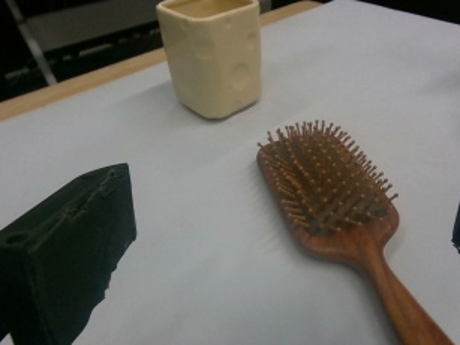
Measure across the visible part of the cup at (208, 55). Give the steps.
Physical span ≈ 10.0 cm
Edge pixels: (168, 64), (259, 45)
Apparent span = √((259 − 168)² + (64 − 45)²) = 93 px
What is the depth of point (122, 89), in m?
0.427
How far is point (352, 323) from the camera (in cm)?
20.0
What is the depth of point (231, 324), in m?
0.201
